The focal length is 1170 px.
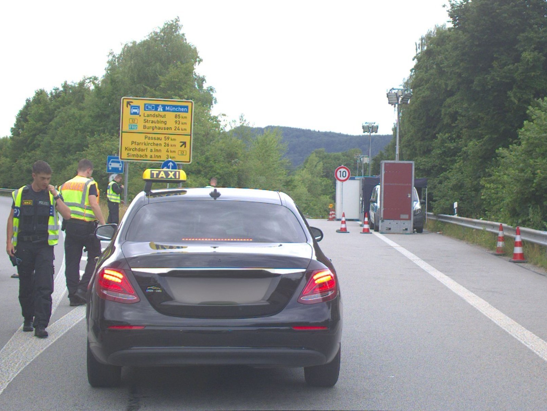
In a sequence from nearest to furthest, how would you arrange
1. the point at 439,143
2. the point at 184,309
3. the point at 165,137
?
the point at 184,309
the point at 165,137
the point at 439,143

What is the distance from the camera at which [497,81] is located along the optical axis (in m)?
43.9

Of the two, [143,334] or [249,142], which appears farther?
[249,142]

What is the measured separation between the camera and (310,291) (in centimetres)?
770

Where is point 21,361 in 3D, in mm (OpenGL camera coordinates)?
(-2143, -1313, -10000)

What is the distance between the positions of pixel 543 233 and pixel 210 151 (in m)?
41.6

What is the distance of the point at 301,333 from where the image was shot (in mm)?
7344

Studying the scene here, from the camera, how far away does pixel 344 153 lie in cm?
4398

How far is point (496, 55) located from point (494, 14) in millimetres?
1542

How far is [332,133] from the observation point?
44041 mm

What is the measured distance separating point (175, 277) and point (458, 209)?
41.0 m

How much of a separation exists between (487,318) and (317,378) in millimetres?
5788

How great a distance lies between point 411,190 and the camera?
43.4 metres

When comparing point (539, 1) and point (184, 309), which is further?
point (539, 1)

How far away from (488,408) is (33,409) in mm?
3114

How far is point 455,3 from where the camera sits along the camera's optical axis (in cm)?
4582

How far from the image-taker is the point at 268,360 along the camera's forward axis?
7.58 m

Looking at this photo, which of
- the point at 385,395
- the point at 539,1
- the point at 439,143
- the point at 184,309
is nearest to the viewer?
the point at 184,309

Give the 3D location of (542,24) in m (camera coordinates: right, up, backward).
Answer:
(9.80, 6.56, -42.59)

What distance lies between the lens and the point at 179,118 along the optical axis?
54.0 metres

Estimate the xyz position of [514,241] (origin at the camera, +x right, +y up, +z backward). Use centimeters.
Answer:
(585, -86, -2835)

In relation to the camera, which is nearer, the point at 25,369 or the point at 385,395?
the point at 385,395

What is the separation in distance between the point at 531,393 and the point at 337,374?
1543 millimetres
